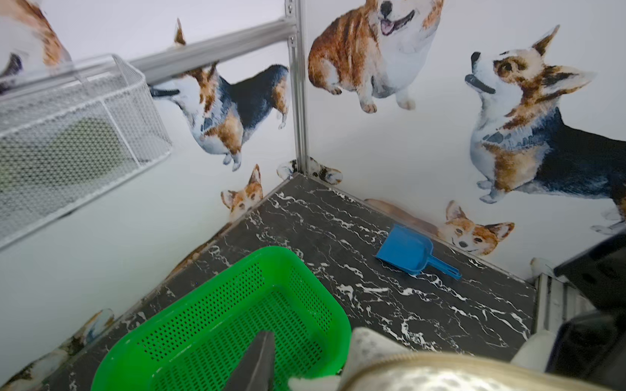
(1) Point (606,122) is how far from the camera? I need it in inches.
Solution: 16.3 inches
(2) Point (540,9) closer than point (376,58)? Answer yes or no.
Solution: yes
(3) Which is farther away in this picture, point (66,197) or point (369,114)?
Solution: point (369,114)
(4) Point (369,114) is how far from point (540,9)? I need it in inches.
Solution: 13.9 inches
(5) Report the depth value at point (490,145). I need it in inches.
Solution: 21.2 inches
